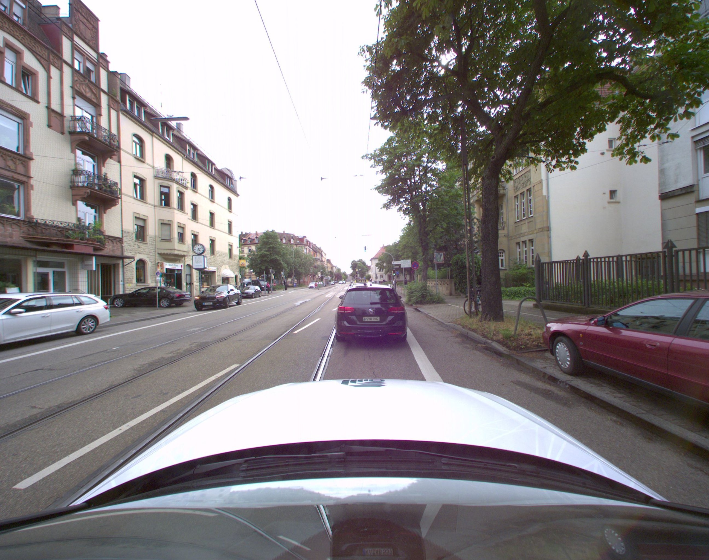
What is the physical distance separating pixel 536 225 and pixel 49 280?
108 feet

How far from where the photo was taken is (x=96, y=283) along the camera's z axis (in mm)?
18554

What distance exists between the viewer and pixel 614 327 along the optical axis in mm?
3604

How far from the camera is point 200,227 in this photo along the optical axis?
31.3 metres

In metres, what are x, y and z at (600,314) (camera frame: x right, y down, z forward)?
(3.50, 0.52, 3.85)

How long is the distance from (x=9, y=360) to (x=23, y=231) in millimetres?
13728

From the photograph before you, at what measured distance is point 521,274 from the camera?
20378 mm

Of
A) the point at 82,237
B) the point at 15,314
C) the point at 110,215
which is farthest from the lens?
the point at 110,215

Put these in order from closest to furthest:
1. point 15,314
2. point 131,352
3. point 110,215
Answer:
1. point 131,352
2. point 15,314
3. point 110,215

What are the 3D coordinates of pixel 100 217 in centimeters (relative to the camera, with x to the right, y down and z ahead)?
(-1836, -427, 1881)

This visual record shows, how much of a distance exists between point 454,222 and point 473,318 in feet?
33.1

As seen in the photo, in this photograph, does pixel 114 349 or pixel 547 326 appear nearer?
pixel 547 326

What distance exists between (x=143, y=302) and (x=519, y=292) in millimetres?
25688

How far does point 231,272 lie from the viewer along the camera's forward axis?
37.1 m

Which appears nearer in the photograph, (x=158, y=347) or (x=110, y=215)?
(x=158, y=347)

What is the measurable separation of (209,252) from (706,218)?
39.7m

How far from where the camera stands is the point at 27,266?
56.6 feet

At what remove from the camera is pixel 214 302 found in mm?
17270

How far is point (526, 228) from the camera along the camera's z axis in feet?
71.1

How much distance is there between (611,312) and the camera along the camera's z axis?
3742mm

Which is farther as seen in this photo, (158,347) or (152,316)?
(152,316)

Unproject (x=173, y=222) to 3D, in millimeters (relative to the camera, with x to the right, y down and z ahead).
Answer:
(-17390, -5143, 24732)

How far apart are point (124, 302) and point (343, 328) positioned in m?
20.2
